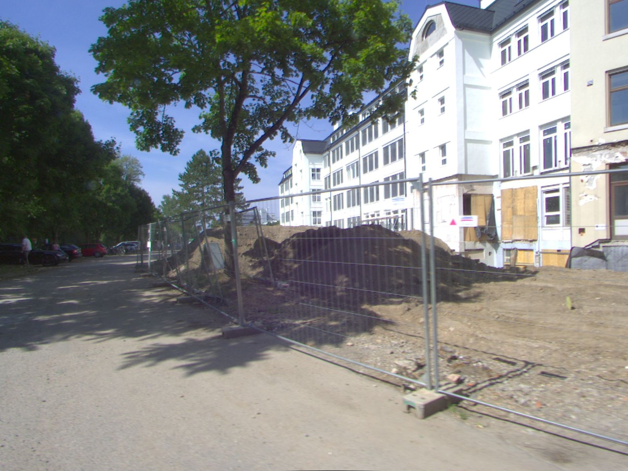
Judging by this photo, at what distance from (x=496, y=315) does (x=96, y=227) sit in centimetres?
6053

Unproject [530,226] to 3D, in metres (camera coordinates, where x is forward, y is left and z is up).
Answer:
(27.70, -15.98, 0.62)

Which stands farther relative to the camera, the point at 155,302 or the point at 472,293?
the point at 472,293

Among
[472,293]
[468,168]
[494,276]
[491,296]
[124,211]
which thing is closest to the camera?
[491,296]

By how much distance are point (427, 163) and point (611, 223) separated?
17.7 metres

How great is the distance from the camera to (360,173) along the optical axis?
56862 millimetres

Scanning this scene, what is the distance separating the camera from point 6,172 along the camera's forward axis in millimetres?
16674

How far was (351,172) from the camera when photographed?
200 ft

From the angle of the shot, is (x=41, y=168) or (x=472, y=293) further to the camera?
(x=41, y=168)

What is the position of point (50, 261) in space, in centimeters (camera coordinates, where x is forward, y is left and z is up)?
(2534, 1679, -161)

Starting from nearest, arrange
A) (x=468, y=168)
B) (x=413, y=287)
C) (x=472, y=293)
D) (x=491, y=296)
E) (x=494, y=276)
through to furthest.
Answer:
(x=491, y=296), (x=472, y=293), (x=413, y=287), (x=494, y=276), (x=468, y=168)

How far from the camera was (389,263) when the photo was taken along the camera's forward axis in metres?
11.7

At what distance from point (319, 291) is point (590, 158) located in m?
16.2

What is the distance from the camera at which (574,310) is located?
7094 mm

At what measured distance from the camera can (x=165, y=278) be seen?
47.2 feet

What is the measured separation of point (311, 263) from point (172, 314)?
5.87 metres

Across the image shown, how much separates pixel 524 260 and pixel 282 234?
18.6 m

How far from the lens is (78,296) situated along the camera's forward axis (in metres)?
10.3

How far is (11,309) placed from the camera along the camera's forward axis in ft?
28.5

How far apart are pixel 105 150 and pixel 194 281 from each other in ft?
44.8

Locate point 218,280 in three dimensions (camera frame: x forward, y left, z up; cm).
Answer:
(1048, 257, -116)

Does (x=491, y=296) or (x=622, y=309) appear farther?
(x=491, y=296)

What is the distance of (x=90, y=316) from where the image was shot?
7.73 meters
